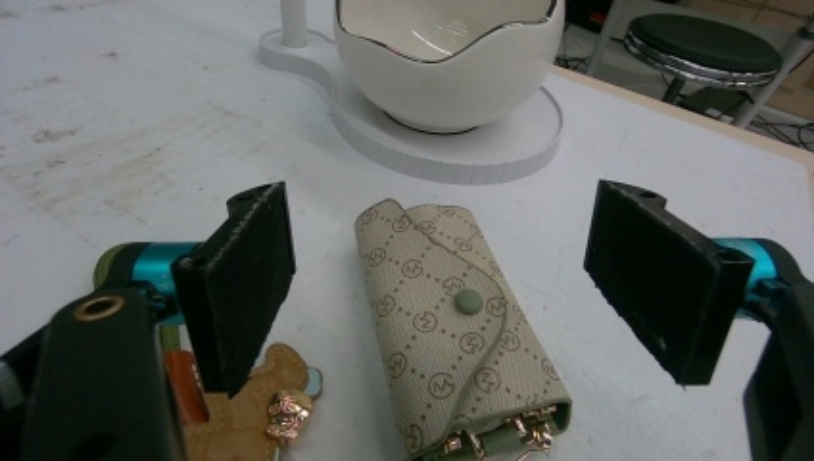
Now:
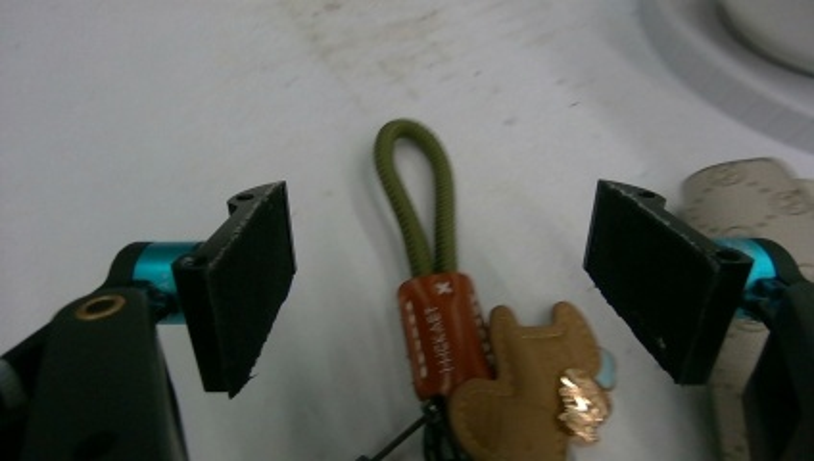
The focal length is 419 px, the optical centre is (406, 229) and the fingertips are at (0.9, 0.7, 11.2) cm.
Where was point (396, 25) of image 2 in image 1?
[123, 166]
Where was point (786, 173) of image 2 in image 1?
[400, 206]
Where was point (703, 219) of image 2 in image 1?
[362, 251]
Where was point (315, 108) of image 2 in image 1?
[41, 256]
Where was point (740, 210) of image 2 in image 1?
[376, 237]
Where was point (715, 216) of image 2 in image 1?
[365, 246]
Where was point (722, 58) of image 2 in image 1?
[381, 135]
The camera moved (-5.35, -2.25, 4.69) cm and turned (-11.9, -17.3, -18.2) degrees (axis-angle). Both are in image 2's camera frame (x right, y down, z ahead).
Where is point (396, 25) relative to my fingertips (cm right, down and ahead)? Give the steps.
Same point in image 1: (123, 166)
Lens distortion: small
Without the rotation = (123, 166) rotated by (11.9, 17.3, 18.2) degrees = (309, 26)
Parallax in x = 309 - 396 = -87 px
Pixels from centre = 309 - 406 = -97 px
Depth = (focal length * move right - pixels from centre * move ahead) / parallax = (419 * (-5.35) - (-97) * 4.69) / (-87) = (-2241.65 - (-454.93)) / (-87) = -1786.72 / (-87) = 20.5 cm
Right of the camera = (x - centre x) * depth / focal length = (396 - 406) * 20.5 / 419 = -0.5 cm
Down from the camera = (y - centre y) * depth / focal length = (25 - 229) * 20.5 / 419 = -10.0 cm
Offset = (right, down, depth) - fingertips = (-0.5, -10.0, 20.5) - (0.9, 0.7, 11.2) = (-1.4, -10.7, 9.3) cm
Would closing now pinch that exact spot? no
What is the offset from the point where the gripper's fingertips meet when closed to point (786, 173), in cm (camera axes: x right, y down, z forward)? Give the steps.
Same point in image 1: (400, 206)
Lens distortion: small
Without the rotation = (400, 206) rotated by (11.9, 17.3, 18.2) degrees = (553, 135)
Parallax in x = 553 - 786 = -233 px
Pixels from centre = 553 - 406 = 147 px
Depth = (focal length * move right - pixels from centre * move ahead) / parallax = (419 * (-5.35) - 147 * 4.69) / (-233) = (-2241.65 - 689.43) / (-233) = -2931.08 / (-233) = 12.6 cm
Right of the camera = (x - centre x) * depth / focal length = (786 - 406) * 12.6 / 419 = 11.4 cm
Down from the camera = (y - centre y) * depth / focal length = (173 - 229) * 12.6 / 419 = -1.7 cm
Offset = (right, down, depth) - fingertips = (11.4, -1.7, 12.6) - (0.9, 0.7, 11.2) = (10.5, -2.4, 1.4) cm
Would closing now pinch that exact spot? no
